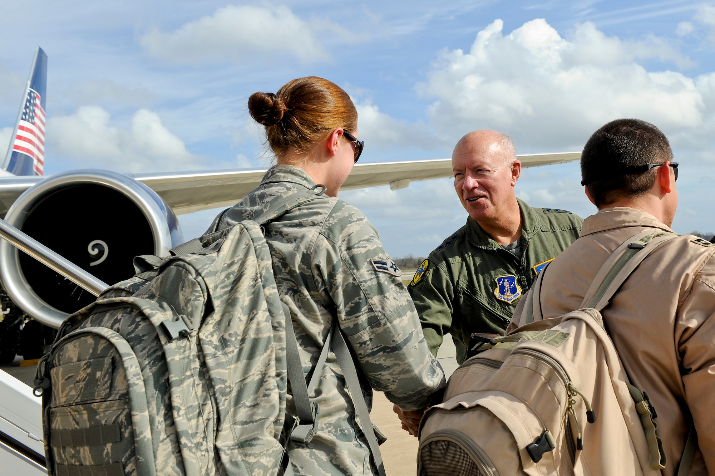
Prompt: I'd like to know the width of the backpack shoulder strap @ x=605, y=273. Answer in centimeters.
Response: Approximately 6 cm.

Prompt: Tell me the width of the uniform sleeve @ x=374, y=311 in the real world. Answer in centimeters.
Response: Looks like 16 cm.

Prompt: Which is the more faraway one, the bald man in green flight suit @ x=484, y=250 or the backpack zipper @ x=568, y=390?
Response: The farther one is the bald man in green flight suit.

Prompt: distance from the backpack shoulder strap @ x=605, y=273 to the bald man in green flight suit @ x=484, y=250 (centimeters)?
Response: 101 cm

